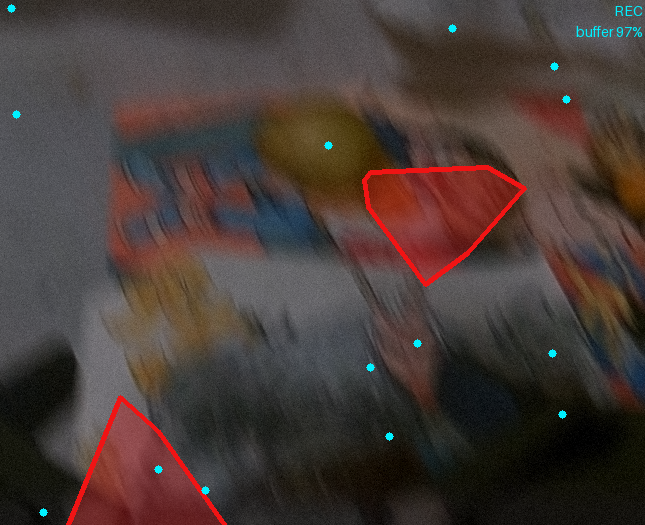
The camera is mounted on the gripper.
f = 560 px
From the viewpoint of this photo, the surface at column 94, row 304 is 23 centimetres away.
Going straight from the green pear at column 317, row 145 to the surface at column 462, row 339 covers 13 centimetres.
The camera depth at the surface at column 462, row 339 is 26 centimetres.
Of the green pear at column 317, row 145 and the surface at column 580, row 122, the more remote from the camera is the surface at column 580, row 122.
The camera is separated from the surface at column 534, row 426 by 8 centimetres.
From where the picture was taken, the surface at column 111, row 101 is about 35 centimetres away.
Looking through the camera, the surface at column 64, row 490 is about 6 centimetres away.
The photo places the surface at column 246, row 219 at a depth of 30 centimetres.
